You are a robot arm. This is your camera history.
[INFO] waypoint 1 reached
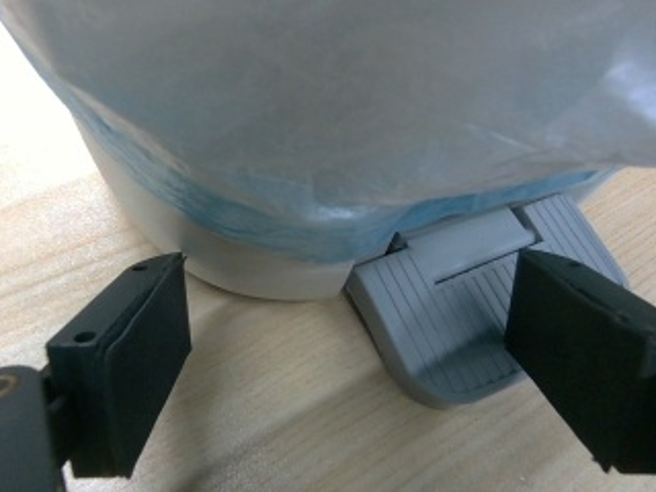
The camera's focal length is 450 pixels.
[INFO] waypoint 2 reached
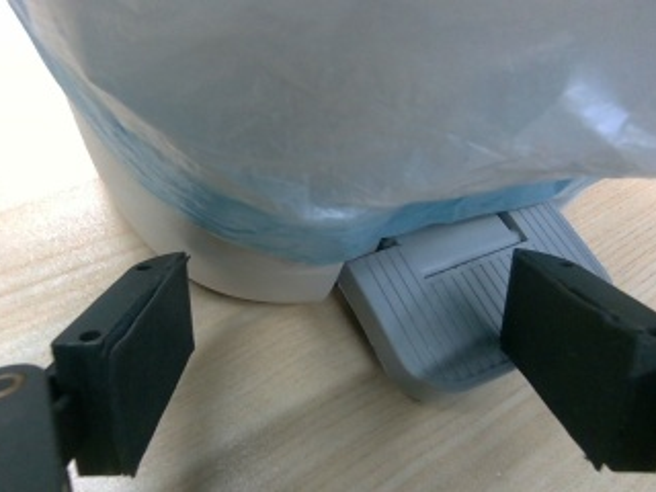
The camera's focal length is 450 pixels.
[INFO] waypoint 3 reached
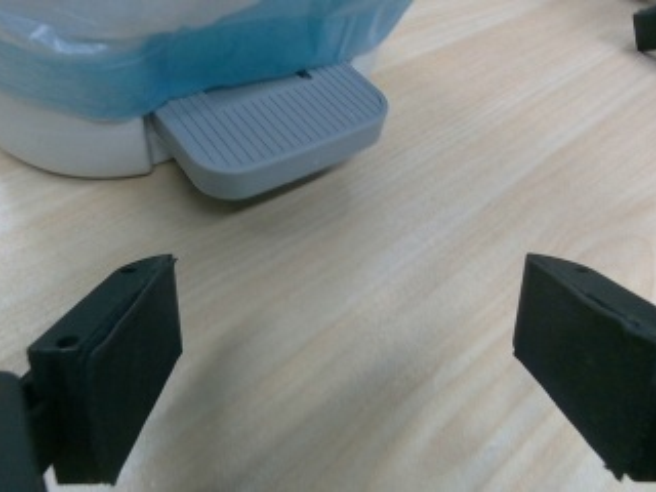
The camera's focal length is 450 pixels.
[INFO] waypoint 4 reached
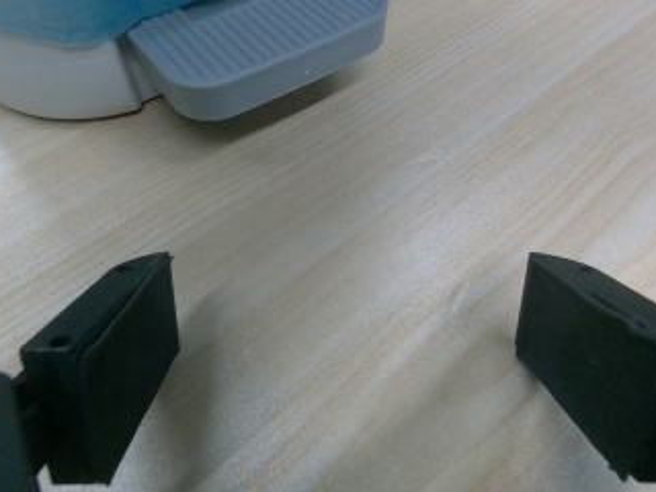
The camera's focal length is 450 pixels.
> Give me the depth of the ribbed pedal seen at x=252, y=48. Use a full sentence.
The camera depth at the ribbed pedal seen at x=252, y=48 is 0.114 m.
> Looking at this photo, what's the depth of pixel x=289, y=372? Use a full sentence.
In this image, the depth of pixel x=289, y=372 is roughly 0.101 m.
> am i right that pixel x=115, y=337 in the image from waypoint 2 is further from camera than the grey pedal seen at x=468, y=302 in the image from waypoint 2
no
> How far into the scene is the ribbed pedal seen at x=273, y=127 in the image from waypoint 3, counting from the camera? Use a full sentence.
The depth of the ribbed pedal seen at x=273, y=127 in the image from waypoint 3 is 0.131 m.
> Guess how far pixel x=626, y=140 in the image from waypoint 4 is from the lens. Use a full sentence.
The image puts pixel x=626, y=140 in the image from waypoint 4 at a depth of 0.144 m.
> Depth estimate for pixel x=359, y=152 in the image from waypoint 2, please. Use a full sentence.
From the lens, pixel x=359, y=152 in the image from waypoint 2 is about 0.061 m away.
